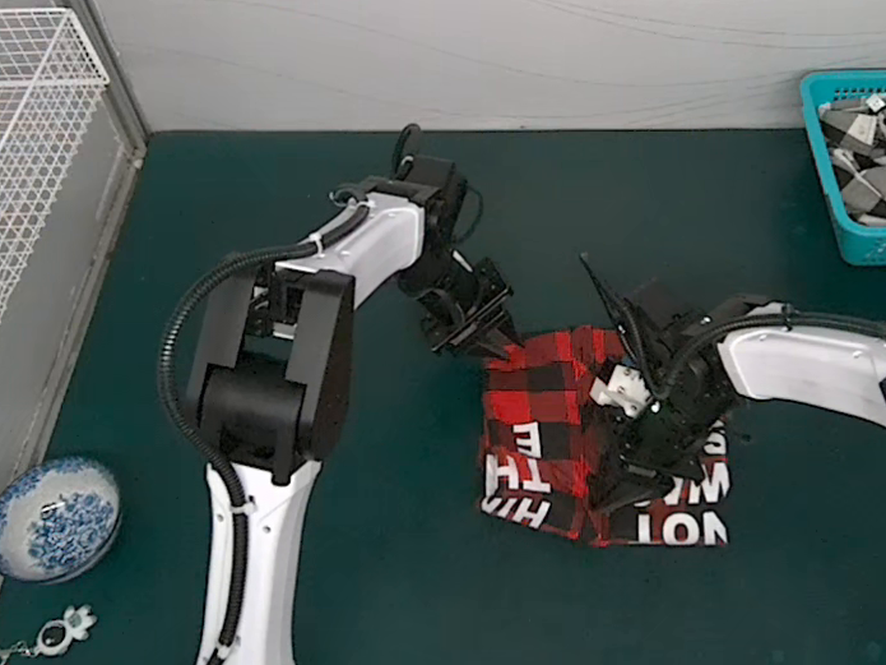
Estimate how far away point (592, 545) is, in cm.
87.8
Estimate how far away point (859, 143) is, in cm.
114.3
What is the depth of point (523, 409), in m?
0.937
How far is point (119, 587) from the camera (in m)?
0.860
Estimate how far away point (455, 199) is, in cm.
94.6
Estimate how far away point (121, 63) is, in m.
1.184
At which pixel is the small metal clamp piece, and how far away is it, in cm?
(55, 637), 82.1 cm
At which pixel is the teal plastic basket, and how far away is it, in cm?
(859, 243), 106.8 cm
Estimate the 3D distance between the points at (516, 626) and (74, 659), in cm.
39.1
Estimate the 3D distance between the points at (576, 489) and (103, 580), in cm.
44.3
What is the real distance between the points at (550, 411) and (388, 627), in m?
0.247
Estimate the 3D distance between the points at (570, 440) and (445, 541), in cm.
16.2
